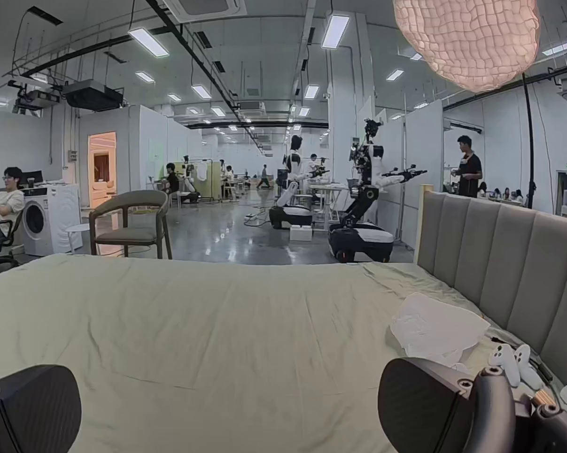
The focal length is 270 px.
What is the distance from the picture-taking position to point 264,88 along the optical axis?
8.219m

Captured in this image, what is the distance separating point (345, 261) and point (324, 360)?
2310 mm

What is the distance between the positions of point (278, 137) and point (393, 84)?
462.9 cm

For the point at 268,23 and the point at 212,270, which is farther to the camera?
the point at 268,23

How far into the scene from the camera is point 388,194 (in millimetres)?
3996

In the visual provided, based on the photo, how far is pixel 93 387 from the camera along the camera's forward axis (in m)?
0.358

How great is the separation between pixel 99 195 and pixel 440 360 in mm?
8935

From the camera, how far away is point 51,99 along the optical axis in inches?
198.88

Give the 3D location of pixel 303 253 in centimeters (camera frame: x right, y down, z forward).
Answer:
(24.4, 32.0, 316.4)

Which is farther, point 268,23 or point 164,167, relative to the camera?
point 164,167

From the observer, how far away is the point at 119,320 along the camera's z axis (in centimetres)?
61.3

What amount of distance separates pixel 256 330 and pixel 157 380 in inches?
11.36

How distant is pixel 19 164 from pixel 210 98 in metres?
6.133

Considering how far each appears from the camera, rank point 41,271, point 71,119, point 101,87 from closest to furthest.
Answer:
point 41,271 < point 101,87 < point 71,119

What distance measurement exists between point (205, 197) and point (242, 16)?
5.287m

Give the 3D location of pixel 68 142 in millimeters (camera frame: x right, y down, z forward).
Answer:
(-6307, -2640, 5942)

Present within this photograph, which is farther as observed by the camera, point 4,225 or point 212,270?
point 4,225

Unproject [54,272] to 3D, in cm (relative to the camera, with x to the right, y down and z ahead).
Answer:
(-100.0, 20.3, 86.9)

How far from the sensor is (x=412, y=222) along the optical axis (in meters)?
3.253

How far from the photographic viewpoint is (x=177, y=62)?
22.408 feet

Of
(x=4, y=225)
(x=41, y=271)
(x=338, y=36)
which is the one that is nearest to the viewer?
(x=41, y=271)

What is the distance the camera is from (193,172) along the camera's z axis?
7598 millimetres

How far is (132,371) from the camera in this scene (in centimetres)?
43.5
